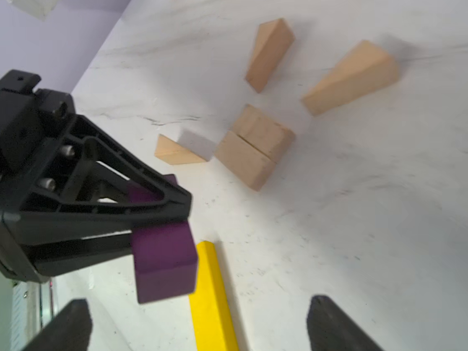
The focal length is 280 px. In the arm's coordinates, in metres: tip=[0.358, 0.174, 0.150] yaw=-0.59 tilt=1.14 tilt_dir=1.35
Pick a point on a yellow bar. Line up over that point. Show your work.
Yellow bar: at (218, 350)
Where the gripper would land: (324, 327)
Offset right in the image ~ -0.077 m
Offset up in the image ~ -0.013 m
Image right, in the arm's axes = (cos(yaw), sin(yaw)) = (cos(-0.59), sin(-0.59)) = (0.831, -0.556)
Image up, in the arm's axes = (-sin(yaw), cos(yaw)) = (0.556, 0.831)
Move = offset right * image right + offset up * image up = -0.077 * (0.831, -0.556) + (-0.013) * (0.556, 0.831) = (-0.071, 0.032) m
New position = tip + move = (0.358, 0.174) + (-0.071, 0.032) = (0.287, 0.206) m
Distance to move = sqrt((-0.071)**2 + 0.032**2) = 0.078 m
Lined up already (within 0.02 m)? 0.078 >= 0.02, so no
